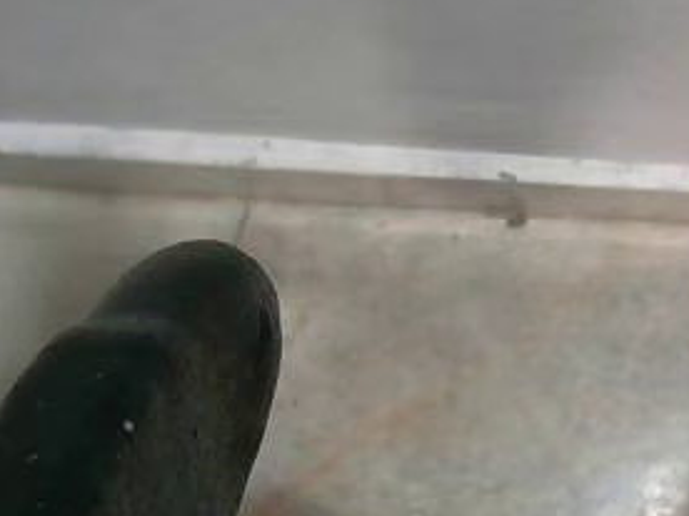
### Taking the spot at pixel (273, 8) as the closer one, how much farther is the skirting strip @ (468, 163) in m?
0.187

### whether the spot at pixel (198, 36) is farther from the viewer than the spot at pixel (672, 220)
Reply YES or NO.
NO

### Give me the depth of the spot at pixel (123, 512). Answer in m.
0.069

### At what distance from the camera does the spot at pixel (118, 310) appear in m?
0.090

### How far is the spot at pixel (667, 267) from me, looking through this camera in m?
0.668

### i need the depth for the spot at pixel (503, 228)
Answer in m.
0.685

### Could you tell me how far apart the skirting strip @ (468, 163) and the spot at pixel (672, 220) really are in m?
0.158

